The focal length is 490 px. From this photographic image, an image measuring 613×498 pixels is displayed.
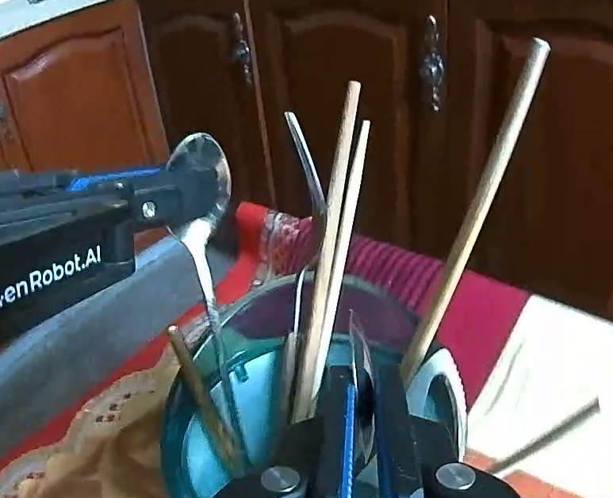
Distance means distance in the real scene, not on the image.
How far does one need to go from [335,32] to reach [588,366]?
658mm

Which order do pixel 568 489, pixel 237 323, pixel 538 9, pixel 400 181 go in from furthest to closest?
1. pixel 400 181
2. pixel 538 9
3. pixel 568 489
4. pixel 237 323

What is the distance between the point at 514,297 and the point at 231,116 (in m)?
0.835

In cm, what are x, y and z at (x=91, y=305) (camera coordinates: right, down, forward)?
(-60.0, 15.3, 126.6)

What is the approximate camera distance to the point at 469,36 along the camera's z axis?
0.605 meters

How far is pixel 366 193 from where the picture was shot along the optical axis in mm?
892

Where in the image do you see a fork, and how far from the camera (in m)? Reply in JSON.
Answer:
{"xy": [316, 193], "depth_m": 0.200}

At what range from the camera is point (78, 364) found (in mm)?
1110

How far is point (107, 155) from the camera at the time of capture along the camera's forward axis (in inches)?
44.71

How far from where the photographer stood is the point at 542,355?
0.284 m

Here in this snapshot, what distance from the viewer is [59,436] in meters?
0.331

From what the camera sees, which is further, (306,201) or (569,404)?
(306,201)

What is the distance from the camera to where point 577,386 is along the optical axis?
265mm

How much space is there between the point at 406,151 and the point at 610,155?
0.333m

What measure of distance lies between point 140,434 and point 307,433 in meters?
0.275

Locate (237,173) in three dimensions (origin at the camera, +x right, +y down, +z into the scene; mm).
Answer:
(-160, -173, 1110)

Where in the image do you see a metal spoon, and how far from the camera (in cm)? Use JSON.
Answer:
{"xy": [203, 212], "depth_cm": 17.7}

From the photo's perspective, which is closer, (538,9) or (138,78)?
(538,9)

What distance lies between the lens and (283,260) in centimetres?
43.2

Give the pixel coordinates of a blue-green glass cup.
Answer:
(191, 457)
